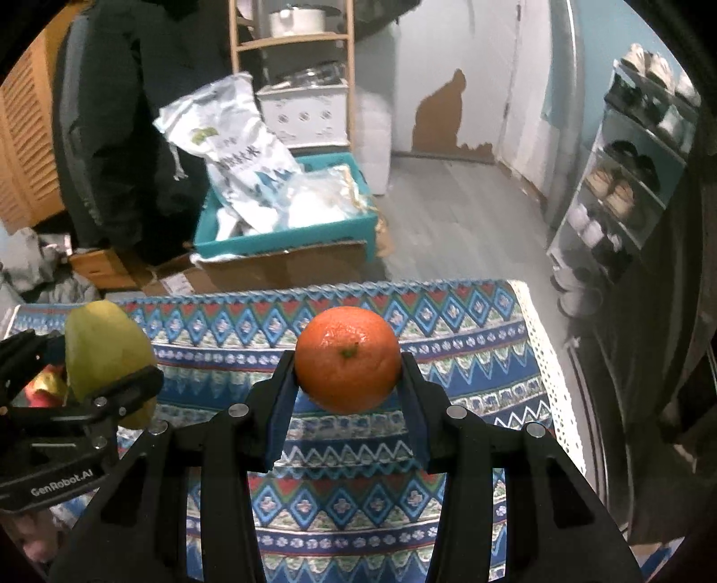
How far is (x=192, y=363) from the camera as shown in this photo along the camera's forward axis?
0.974 ft

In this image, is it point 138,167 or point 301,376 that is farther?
point 138,167

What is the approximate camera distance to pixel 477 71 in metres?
1.036

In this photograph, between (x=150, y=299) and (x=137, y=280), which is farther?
(x=137, y=280)

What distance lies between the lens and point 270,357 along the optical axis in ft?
1.012

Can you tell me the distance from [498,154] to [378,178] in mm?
987

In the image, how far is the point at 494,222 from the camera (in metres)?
1.089

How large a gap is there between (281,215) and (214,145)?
0.196 m

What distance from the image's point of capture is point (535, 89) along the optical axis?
0.936 m

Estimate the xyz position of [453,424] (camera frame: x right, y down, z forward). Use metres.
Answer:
(0.030, 0.037, 0.066)

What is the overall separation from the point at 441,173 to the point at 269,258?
122.9 cm

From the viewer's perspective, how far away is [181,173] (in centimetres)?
44.1

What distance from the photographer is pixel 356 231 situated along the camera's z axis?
1.650 feet

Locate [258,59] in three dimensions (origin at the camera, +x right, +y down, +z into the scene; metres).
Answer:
(-0.275, -0.720, 0.606)

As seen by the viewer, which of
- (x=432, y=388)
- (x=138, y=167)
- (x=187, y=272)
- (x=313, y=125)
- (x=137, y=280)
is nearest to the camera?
(x=432, y=388)

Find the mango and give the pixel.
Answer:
(105,350)

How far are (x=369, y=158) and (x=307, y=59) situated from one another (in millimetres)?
481

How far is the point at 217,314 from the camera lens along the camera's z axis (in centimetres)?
32.8
